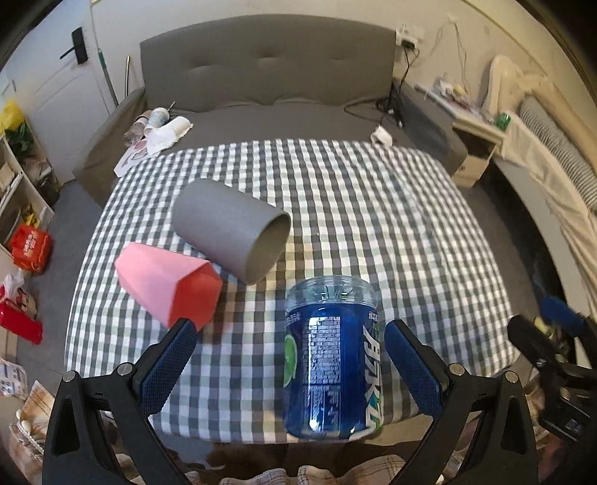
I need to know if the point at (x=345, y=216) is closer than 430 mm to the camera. Yep.
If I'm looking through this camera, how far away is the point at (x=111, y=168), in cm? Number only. 63.8
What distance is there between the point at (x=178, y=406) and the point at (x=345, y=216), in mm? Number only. 270
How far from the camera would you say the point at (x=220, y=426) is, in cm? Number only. 14.9
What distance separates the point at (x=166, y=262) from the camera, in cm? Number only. 16.1
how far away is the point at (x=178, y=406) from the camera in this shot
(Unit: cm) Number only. 15.4
